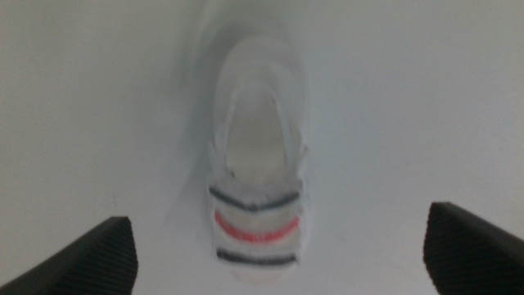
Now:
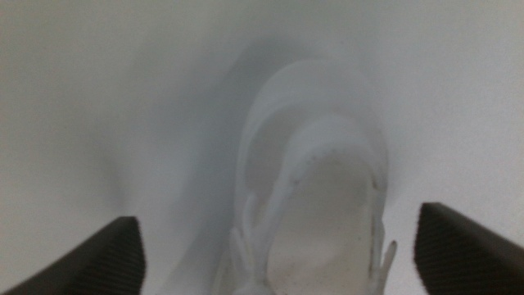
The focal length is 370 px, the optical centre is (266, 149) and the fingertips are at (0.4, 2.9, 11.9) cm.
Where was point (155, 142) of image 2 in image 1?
[162, 104]
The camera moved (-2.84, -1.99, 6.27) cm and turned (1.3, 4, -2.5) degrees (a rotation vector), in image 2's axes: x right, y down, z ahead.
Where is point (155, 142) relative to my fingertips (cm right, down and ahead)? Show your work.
Match in image 1: (162, 104)
Lens distortion: small
Without the rotation = (162, 104) rotated by (-1.3, -4, 2.5) degrees = (136, 106)
Disparity in y = 106 − 142 = -36 px
Pixels from centre = 106 − 149 = -43 px
Depth = (focal length × move down − pixels from centre × move ahead) ÷ disparity = (370 × (-1.99) − (-43) × 6.27) ÷ (-36) = (-736.3 − (-269.61)) ÷ (-36) = -466.69 ÷ (-36) = 13.0 cm
Right of the camera = (x − centre x) × depth ÷ focal length = (155 − 266) × 13.0 ÷ 370 = -3.9 cm
Down from the camera = (y − centre y) × depth ÷ focal length = (142 − 149) × 13.0 ÷ 370 = -0.2 cm
Offset = (right, down, depth) − fingertips = (-3.9, -0.2, 13.0) − (0.4, 2.9, 11.9) = (-4.3, -3.1, 1.1) cm
Between the fingers? no
